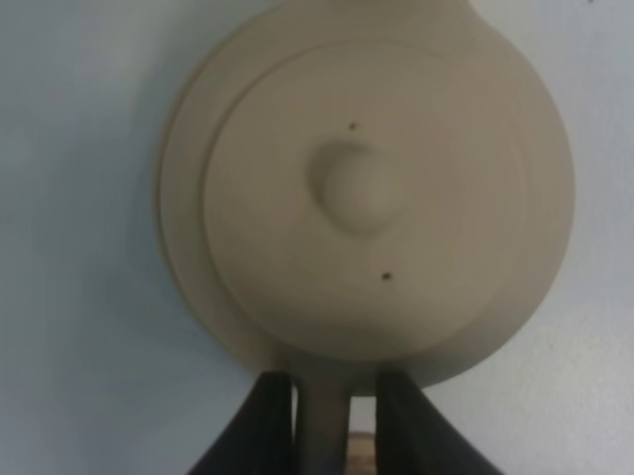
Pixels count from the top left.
straight-line distance the spot at (380, 28) to the spot at (153, 267) (millimetres): 92
straight-line distance the spot at (271, 380) to the spot at (60, 294) (millimetres): 95
straight-line distance the spot at (139, 370) to the spot at (110, 228) (millimetres): 43
far object the spot at (271, 380) vs the spot at (139, 370): spot at (139, 370)
farther of the spot at (153, 267) and the spot at (380, 28): spot at (153, 267)
the spot at (115, 227) camera range (millimetres): 176
the spot at (110, 228) depth estimate (millimetres): 177
